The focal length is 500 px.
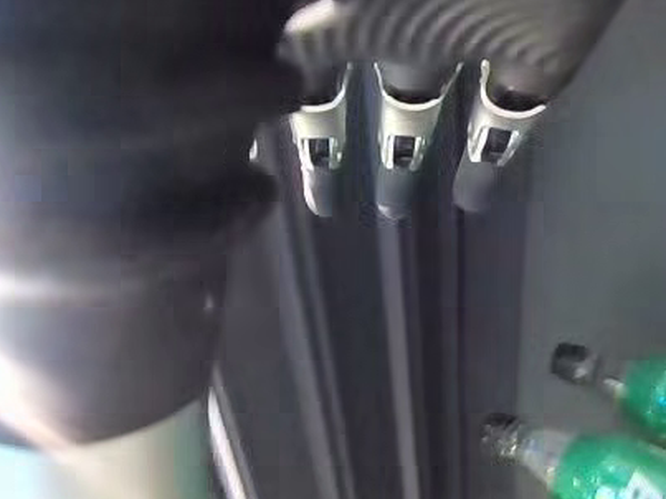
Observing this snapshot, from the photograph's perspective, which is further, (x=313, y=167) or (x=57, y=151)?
(x=313, y=167)

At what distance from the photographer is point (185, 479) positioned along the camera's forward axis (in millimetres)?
75

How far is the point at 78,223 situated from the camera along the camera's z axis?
2.07 inches

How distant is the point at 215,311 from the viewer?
0.070 m

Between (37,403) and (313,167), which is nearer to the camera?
(37,403)

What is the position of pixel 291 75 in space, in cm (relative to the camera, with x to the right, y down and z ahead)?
(-0.5, -2.1, 6.4)

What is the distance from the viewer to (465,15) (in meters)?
0.074

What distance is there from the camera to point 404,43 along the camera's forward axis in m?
0.077

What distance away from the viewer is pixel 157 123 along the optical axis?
52 mm

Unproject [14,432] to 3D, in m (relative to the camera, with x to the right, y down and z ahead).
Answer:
(-0.043, 0.024, 0.064)

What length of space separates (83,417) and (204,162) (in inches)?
1.48

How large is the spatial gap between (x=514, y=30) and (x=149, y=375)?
0.237ft

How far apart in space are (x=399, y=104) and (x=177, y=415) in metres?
0.088

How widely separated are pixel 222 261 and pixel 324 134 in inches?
3.57

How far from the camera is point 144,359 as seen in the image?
6.4 cm

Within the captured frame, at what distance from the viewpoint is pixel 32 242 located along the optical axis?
5.2 centimetres

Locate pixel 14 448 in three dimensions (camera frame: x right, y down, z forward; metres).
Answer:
(-0.044, 0.027, 0.065)

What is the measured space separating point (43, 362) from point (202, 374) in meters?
0.022

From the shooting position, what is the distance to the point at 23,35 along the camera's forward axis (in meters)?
0.044

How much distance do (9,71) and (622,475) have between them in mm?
268

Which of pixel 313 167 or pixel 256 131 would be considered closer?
pixel 256 131
